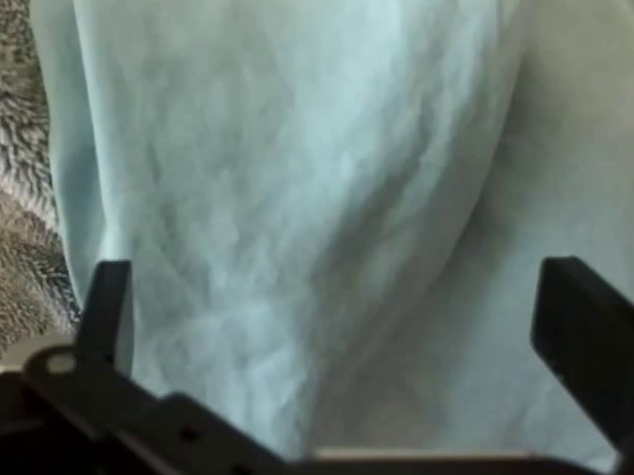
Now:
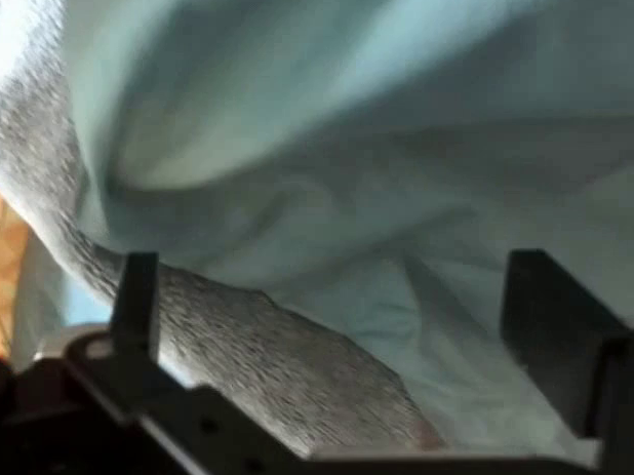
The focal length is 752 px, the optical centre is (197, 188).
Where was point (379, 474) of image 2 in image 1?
on the gripper
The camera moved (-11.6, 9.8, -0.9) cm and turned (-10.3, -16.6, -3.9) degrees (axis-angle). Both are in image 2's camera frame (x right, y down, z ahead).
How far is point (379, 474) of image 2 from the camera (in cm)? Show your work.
In image 1: it moves with the camera, so can't triangulate
Depth ≈ 9.3 cm
